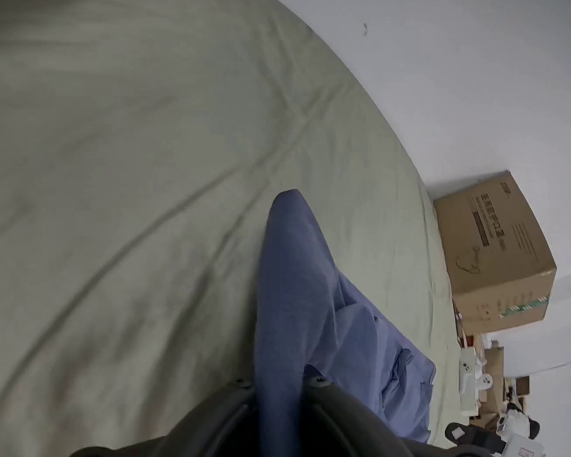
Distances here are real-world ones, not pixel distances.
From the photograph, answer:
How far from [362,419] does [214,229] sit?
0.13 metres

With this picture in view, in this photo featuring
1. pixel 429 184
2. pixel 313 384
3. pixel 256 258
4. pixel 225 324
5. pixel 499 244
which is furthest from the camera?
pixel 429 184

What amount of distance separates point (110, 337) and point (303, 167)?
24.0 cm

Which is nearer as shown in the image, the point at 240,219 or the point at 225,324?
the point at 225,324

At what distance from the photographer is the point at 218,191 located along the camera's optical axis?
0.17 metres

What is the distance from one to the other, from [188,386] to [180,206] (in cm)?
10.4

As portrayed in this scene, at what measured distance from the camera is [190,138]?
0.17 metres

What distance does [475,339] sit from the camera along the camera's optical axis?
3.385ft

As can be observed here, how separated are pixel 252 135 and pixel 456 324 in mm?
1004

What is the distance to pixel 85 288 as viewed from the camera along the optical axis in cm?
8.8

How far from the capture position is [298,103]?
13.13 inches

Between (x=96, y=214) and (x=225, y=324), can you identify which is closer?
(x=96, y=214)

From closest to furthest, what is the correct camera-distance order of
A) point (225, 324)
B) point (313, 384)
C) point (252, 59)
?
point (313, 384), point (225, 324), point (252, 59)

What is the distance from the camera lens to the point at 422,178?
3.833 ft

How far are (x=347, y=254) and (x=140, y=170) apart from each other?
22.1 cm

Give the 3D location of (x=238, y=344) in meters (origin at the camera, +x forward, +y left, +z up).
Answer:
(0.137, 0.028, -0.069)

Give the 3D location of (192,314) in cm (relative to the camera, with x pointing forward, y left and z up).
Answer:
(12.4, 5.1, -4.6)

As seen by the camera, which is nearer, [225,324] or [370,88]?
[225,324]

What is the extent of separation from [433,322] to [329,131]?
47.8cm

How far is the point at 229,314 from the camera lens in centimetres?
14.1

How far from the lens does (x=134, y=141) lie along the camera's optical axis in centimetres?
13.7

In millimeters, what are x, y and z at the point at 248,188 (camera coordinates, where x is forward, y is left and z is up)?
(196, 29, 33)

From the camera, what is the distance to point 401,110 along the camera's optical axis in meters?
0.95
